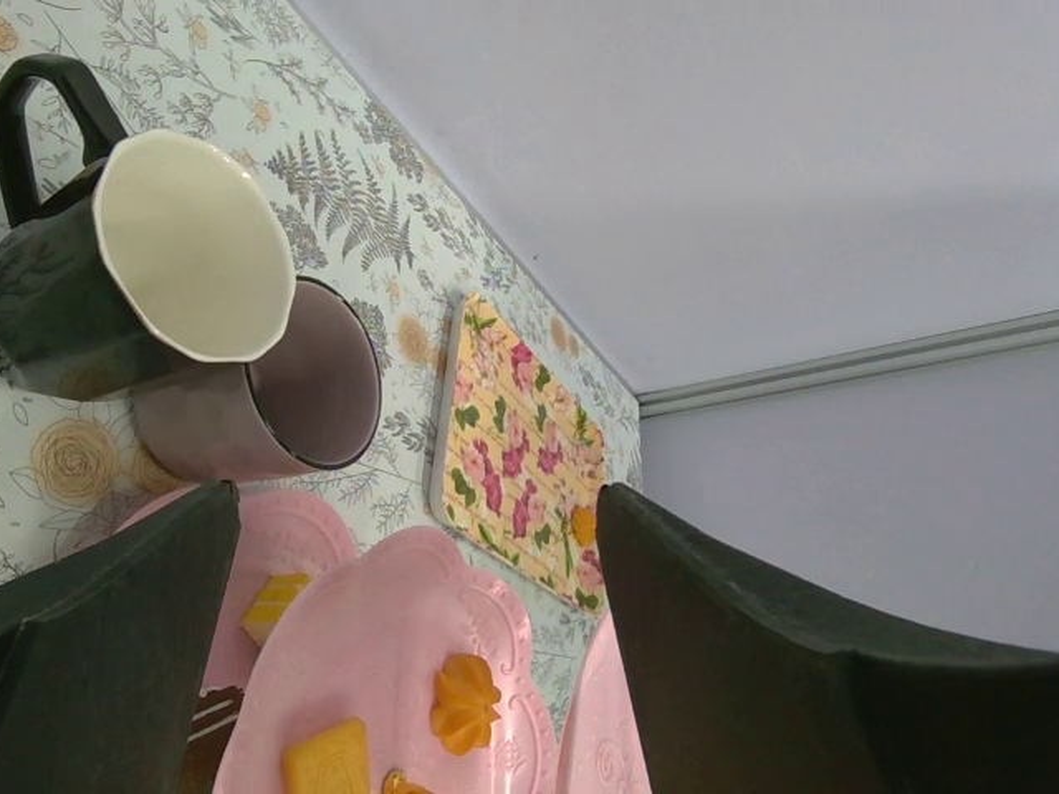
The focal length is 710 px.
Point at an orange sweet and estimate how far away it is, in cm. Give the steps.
Location: (467, 693)
Edges: (436, 701), (493, 708)
Size in pixels = sqrt((493 - 436)**2 + (708 - 701)**2) = 57 px
True size ~ 2.7 cm
Distance from the camera = focal length * true size / size in pixels = 710 * 2.7 / 57 = 33.6 cm
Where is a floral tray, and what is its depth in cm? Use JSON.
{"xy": [520, 462], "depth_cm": 64.3}
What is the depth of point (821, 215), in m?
0.687
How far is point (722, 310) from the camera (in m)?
0.830
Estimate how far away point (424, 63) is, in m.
0.568
